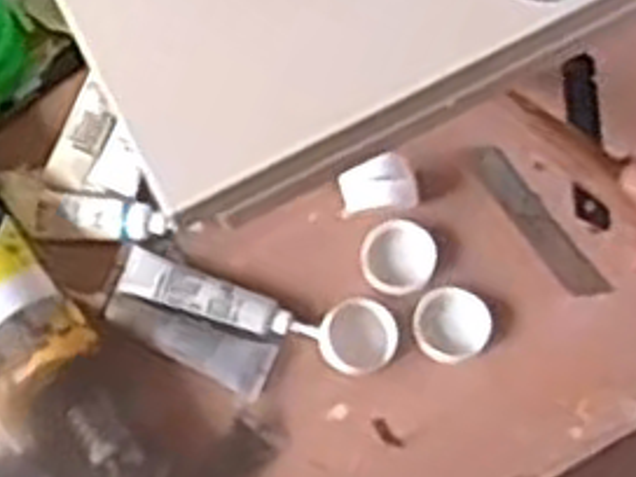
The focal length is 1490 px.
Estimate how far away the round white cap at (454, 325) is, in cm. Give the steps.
Edge pixels: (410, 325), (497, 325)
Actual size ≈ 4.4 cm
Size in the image = 497 - 410 = 87 px
Distance from the camera = focal length * actual size / size in the image = 1490 * 4.4 / 87 = 75.4 cm
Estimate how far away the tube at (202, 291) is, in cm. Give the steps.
Edge pixels: (120, 267), (315, 332)
Actual size ≈ 10.6 cm
Size in the image = sqrt((315 - 120)^2 + (332 - 267)^2) = 206 px
Distance from the camera = focal length * actual size / size in the image = 1490 * 10.6 / 206 = 76.7 cm
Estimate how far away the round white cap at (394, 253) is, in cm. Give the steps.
Edge pixels: (359, 258), (440, 258)
Actual size ≈ 4.2 cm
Size in the image = 440 - 359 = 81 px
Distance from the camera = focal length * actual size / size in the image = 1490 * 4.2 / 81 = 77.3 cm
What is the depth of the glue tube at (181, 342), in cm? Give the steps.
Edge pixels: (103, 315), (275, 370)
Actual size ≈ 9.2 cm
Size in the image = sqrt((275 - 103)^2 + (370 - 315)^2) = 181 px
Distance from the camera = focal length * actual size / size in the image = 1490 * 9.2 / 181 = 75.7 cm
